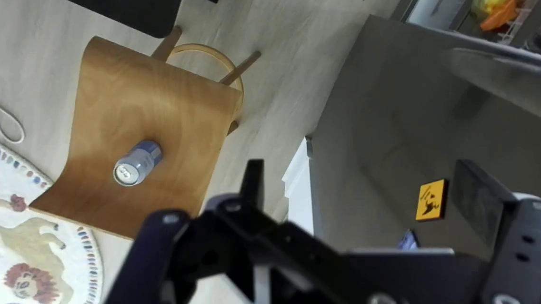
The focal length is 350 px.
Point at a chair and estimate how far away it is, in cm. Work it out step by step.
Location: (188, 94)
Edge pixels: (75, 106), (218, 156)
Apparent size = sqrt((218 - 75)**2 + (156 - 106)**2) = 151 px
Real size ~ 35.3 cm
Depth = focal length * real size / apparent size = 350 * 35.3 / 151 = 81.8 cm
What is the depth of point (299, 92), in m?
1.497
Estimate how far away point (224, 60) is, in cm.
125.5
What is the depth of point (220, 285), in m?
1.936
